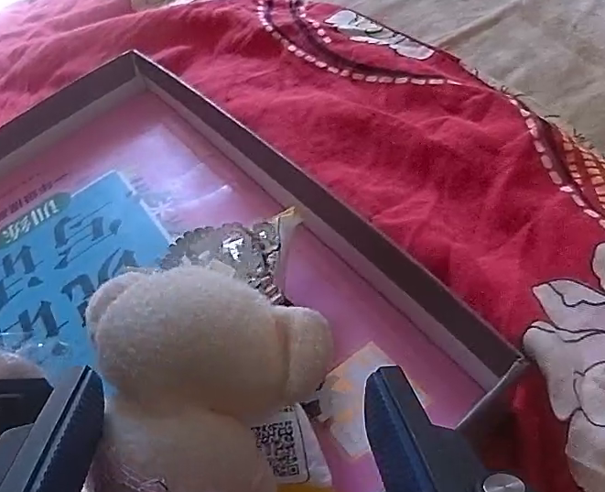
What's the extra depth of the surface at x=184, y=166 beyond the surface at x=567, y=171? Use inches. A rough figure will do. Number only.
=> 3
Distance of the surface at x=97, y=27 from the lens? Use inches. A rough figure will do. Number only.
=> 16
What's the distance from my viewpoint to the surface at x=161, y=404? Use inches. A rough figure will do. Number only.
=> 5
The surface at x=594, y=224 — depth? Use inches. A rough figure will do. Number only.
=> 8
